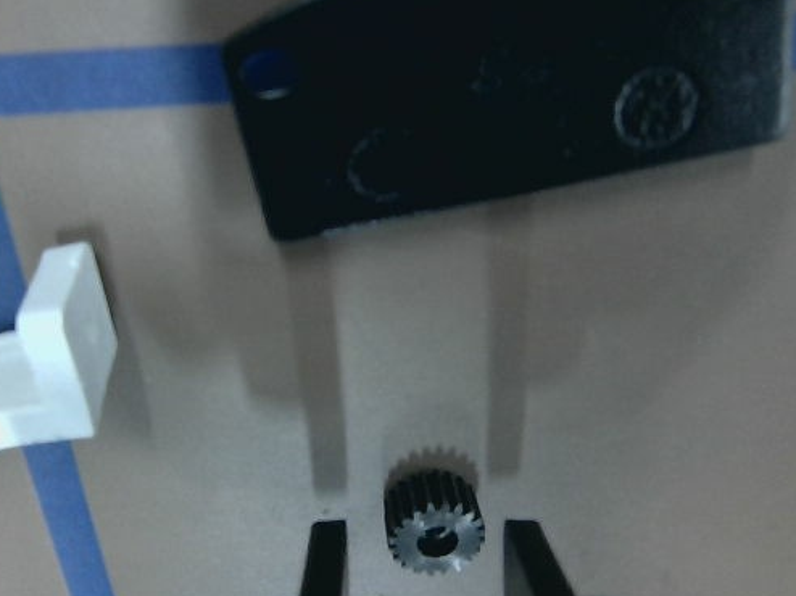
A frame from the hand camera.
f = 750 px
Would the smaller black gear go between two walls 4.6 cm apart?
Yes
